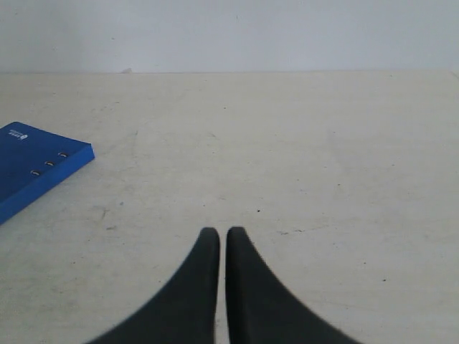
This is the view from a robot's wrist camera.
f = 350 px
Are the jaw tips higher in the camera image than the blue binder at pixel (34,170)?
no
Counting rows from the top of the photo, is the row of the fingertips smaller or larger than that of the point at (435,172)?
larger
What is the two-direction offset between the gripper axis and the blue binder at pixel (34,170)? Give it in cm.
20.8 cm left, 7.7 cm down
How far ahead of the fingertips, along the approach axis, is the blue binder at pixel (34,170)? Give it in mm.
~259 mm
